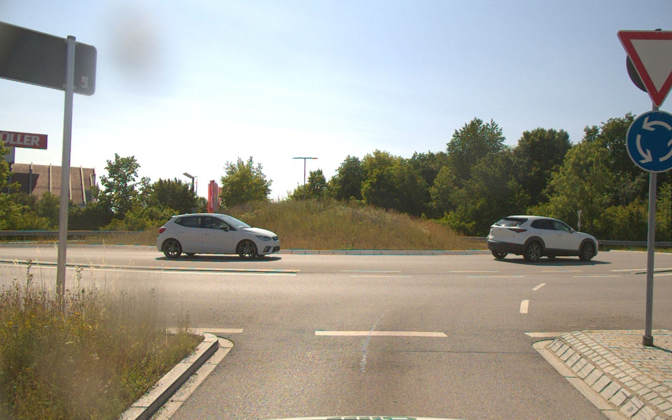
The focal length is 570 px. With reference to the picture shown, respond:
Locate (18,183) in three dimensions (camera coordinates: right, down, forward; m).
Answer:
(-29.04, -1.94, 50.84)

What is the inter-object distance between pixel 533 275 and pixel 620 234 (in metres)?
36.3

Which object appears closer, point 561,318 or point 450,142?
point 561,318

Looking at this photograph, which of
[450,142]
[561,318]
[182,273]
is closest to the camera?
[561,318]

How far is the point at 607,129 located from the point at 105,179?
57486mm

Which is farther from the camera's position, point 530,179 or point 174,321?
point 530,179

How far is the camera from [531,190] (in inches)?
2671

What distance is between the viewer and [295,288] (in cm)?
1100

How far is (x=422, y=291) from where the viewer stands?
35.3 ft

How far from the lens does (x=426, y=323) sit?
24.8ft

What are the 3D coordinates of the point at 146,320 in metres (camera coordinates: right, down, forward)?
(-1.82, 1.01, 5.25)

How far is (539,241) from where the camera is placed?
19334 millimetres

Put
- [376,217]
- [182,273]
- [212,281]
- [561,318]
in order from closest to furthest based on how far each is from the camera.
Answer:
[561,318], [212,281], [182,273], [376,217]

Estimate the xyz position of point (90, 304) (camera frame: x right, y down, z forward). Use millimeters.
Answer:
(-2541, 941, 5720)

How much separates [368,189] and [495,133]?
18.4m

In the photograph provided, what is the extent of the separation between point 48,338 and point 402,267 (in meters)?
12.1

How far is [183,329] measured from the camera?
5960mm

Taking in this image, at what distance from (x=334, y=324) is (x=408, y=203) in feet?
218

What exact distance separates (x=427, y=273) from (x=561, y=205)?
37.8 m

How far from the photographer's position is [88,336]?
4.83m

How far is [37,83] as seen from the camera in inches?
217

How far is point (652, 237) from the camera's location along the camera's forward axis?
44.5 meters

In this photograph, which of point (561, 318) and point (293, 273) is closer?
point (561, 318)
